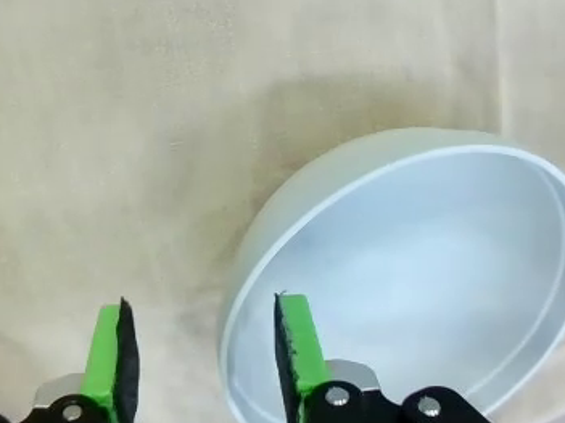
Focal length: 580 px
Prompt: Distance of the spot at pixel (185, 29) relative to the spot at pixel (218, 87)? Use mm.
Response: Straight-line distance, the spot at pixel (218, 87) to the spot at pixel (185, 29): 19mm.

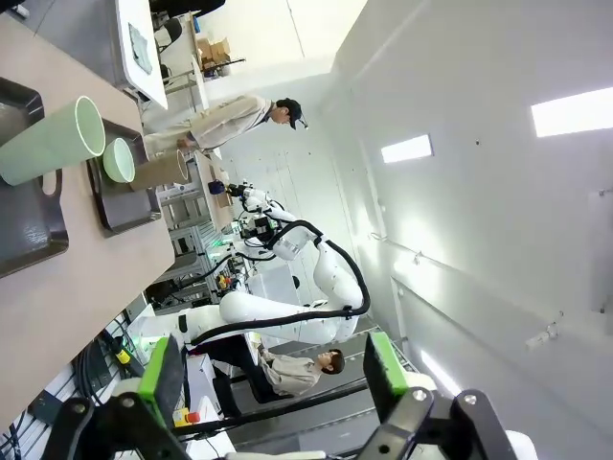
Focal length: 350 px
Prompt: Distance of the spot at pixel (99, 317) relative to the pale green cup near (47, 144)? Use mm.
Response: Straight-line distance, the pale green cup near (47, 144) to the spot at pixel (99, 317): 357mm.

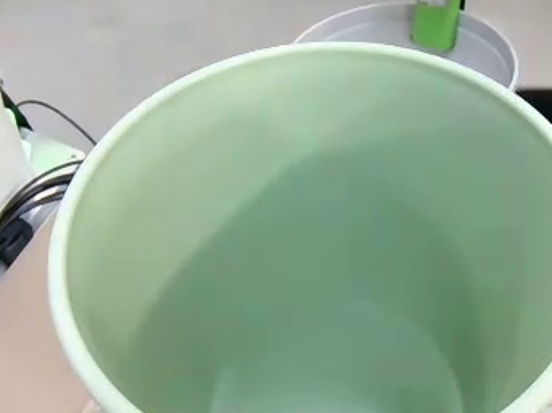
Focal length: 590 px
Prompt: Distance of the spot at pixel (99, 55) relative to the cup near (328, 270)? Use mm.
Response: Straight-line distance, the cup near (328, 270) to the spot at pixel (99, 55): 2094mm.

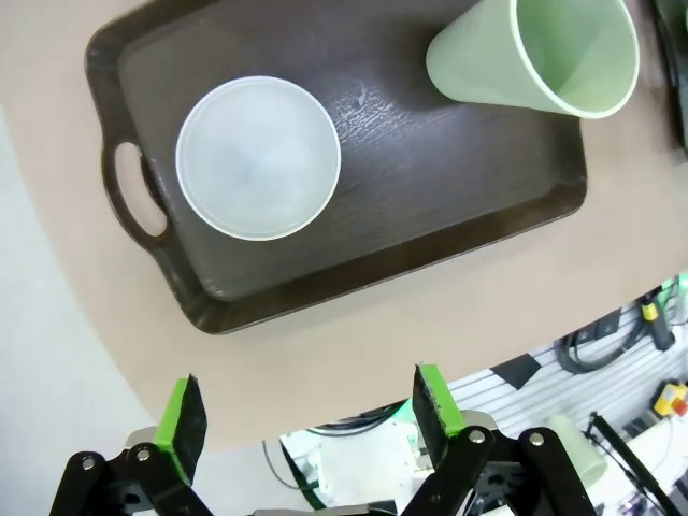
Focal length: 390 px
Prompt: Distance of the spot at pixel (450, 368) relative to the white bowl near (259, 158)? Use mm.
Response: Straight-line distance, the white bowl near (259, 158) to the spot at pixel (450, 368): 289mm.

